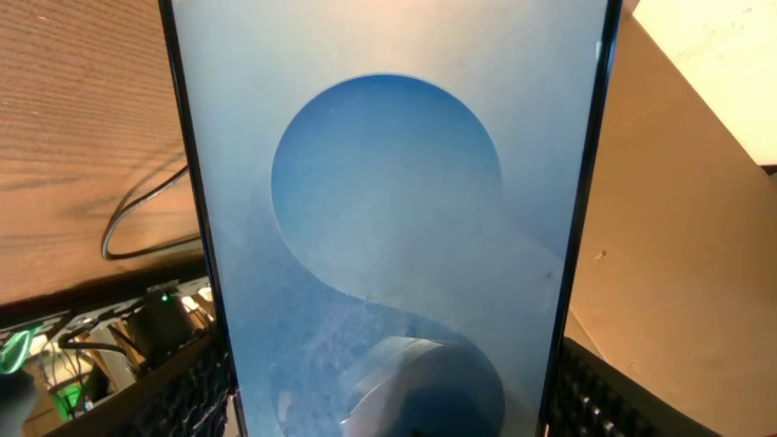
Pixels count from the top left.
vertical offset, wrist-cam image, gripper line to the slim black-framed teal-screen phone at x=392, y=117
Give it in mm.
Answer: Up: 57 millimeters
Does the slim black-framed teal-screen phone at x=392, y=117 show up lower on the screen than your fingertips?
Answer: No
